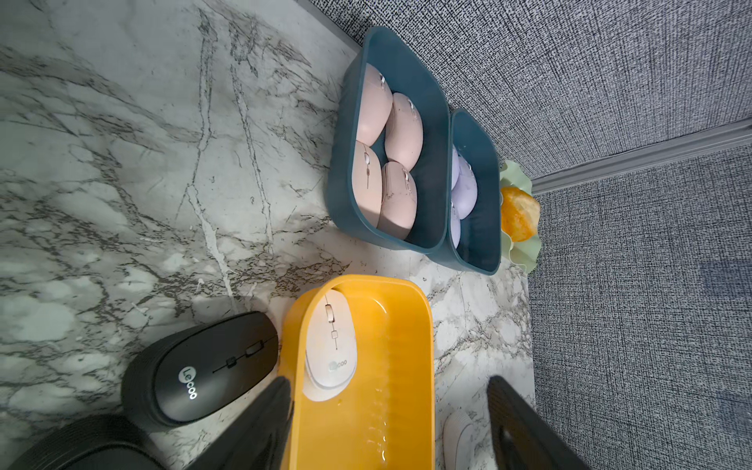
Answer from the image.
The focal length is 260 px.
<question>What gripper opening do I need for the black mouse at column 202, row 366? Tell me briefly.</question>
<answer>About 56 millimetres.</answer>
